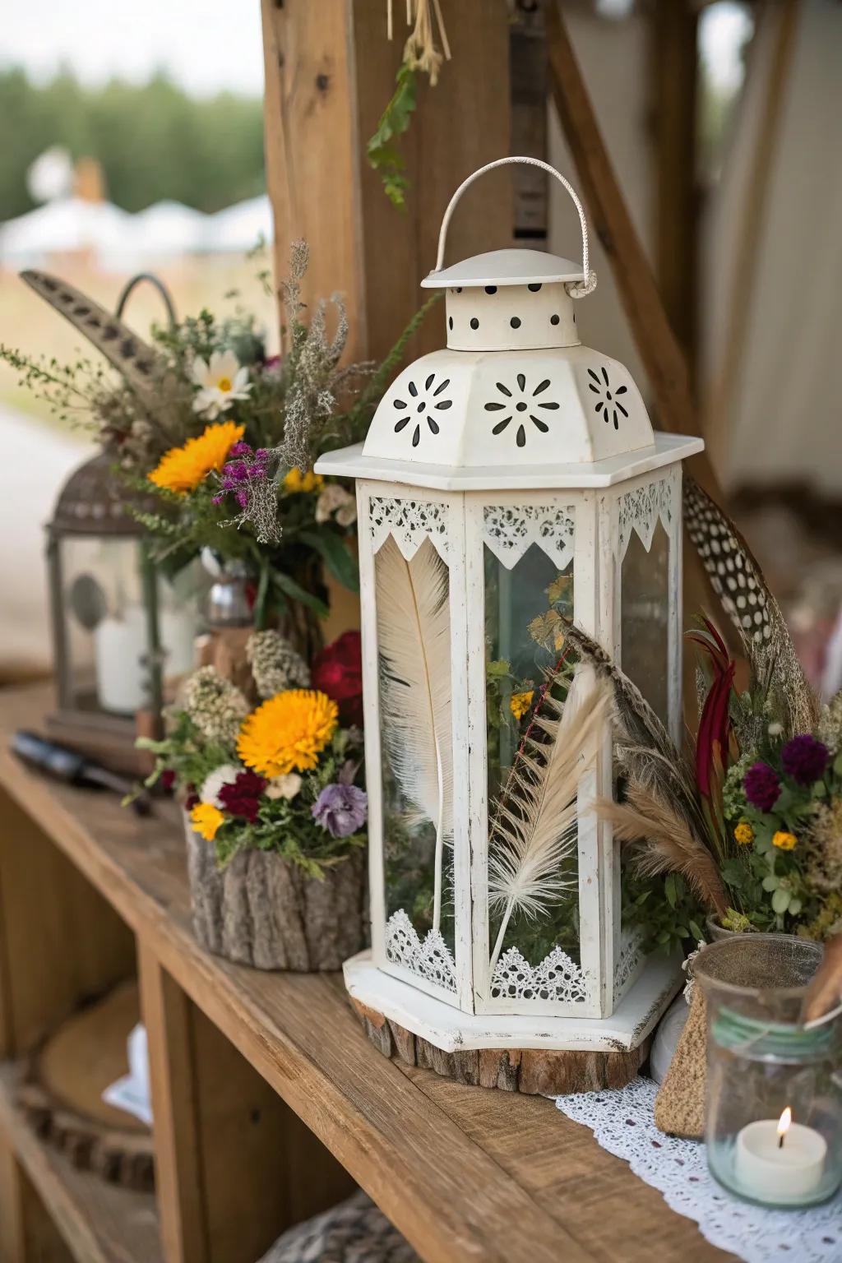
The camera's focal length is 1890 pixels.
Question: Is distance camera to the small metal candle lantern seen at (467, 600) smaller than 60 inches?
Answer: yes

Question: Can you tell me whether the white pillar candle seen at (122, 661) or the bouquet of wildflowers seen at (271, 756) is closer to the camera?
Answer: the bouquet of wildflowers

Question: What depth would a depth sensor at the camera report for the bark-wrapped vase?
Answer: 39.4 inches

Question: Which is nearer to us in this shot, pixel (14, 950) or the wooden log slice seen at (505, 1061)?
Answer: the wooden log slice seen at (505, 1061)

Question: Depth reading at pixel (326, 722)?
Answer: 38.1 inches

